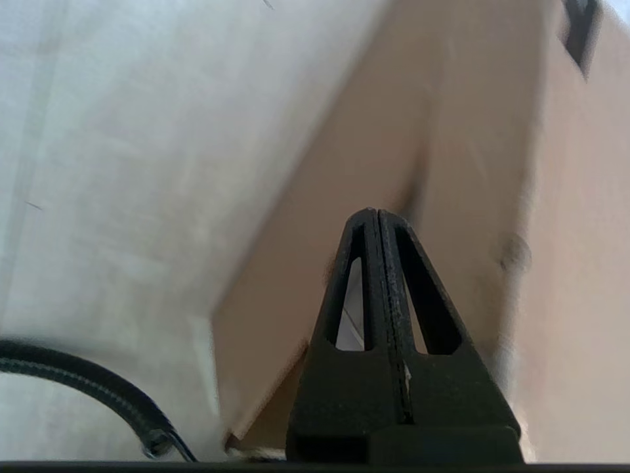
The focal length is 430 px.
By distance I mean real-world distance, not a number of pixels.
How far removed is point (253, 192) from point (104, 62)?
0.431 feet

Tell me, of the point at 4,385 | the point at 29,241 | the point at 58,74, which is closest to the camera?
the point at 58,74

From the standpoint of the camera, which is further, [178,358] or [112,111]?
[178,358]

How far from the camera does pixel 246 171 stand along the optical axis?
337mm

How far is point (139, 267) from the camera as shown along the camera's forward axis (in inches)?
13.96

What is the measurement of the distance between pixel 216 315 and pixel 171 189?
11.5 centimetres

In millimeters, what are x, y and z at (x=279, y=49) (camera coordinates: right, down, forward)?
(-24, -130, 299)

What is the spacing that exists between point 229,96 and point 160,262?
147 mm

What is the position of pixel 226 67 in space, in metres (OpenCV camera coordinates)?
(-0.060, -0.116, 0.297)

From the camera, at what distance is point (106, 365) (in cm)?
39.0

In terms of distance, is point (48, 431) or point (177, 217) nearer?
point (177, 217)

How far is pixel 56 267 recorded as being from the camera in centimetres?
33.1

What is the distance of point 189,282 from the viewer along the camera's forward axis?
0.374 meters

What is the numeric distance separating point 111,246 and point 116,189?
1.88 inches

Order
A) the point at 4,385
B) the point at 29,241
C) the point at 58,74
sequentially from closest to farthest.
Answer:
the point at 58,74 → the point at 29,241 → the point at 4,385

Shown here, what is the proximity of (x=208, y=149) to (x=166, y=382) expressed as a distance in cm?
24.1

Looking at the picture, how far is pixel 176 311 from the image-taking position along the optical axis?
387mm

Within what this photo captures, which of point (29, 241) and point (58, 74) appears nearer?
point (58, 74)

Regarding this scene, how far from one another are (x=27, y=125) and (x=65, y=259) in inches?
4.02

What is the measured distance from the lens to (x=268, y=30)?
29.3cm

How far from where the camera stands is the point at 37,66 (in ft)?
0.868

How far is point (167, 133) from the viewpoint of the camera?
12.18 inches

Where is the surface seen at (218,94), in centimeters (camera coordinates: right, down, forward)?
(-6.7, -9.9, 30.4)
